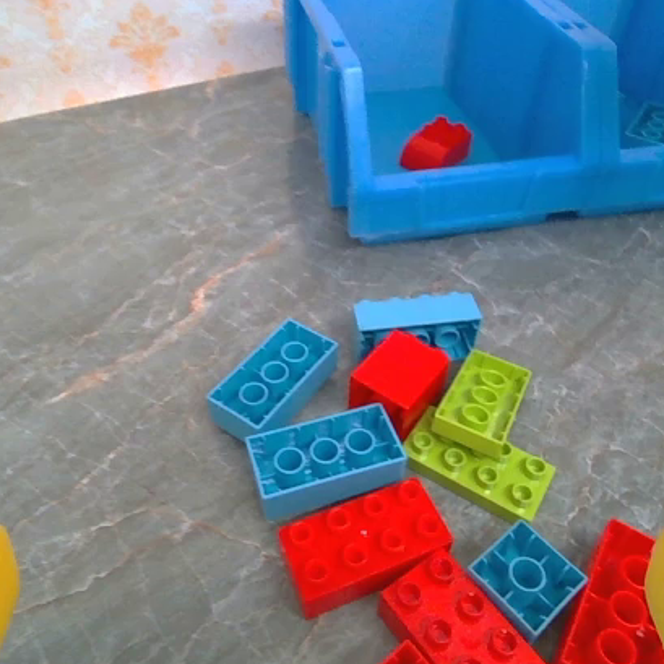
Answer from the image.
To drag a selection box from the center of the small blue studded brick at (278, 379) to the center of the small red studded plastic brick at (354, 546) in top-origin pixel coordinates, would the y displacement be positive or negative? positive
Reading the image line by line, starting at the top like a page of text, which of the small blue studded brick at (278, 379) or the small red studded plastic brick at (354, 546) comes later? the small red studded plastic brick
